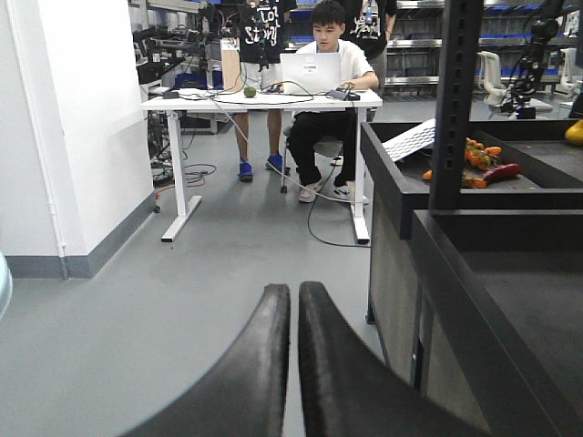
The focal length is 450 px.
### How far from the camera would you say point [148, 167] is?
280.8cm

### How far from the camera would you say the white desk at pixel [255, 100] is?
231.5cm

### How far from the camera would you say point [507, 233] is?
80.9cm

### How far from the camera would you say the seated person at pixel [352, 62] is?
264.3cm

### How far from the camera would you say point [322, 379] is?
7.8cm

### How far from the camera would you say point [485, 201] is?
84.0cm

